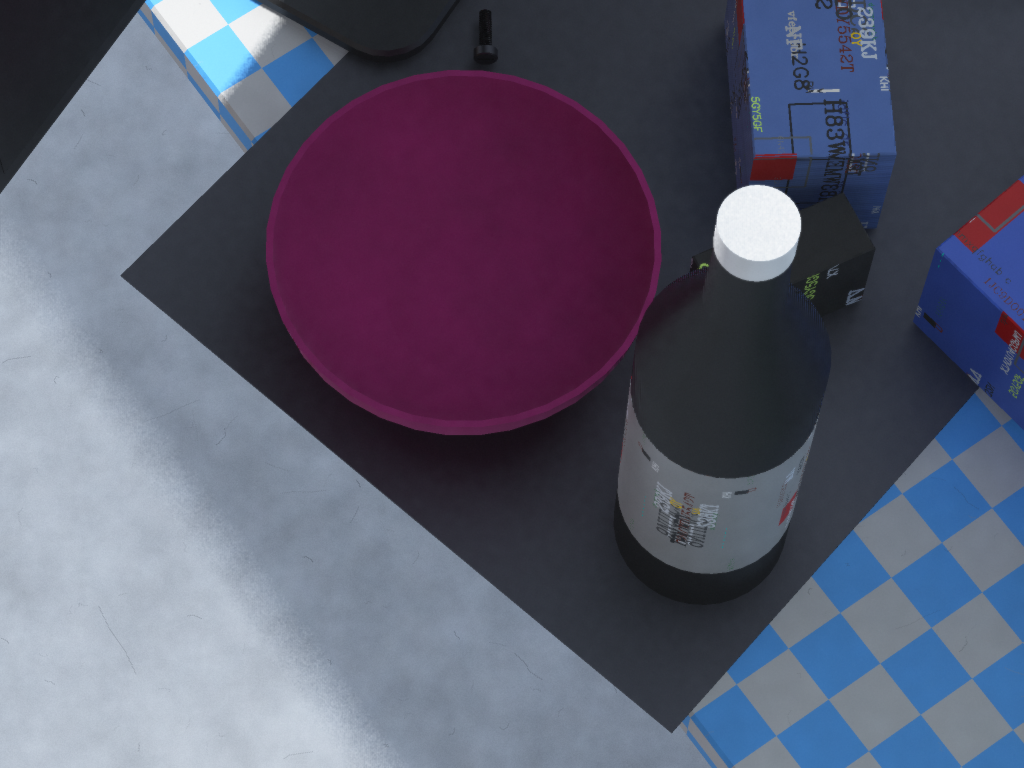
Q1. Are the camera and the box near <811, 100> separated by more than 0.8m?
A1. yes

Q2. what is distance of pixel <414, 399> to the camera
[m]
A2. 1.45

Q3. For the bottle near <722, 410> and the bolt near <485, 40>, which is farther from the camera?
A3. bolt

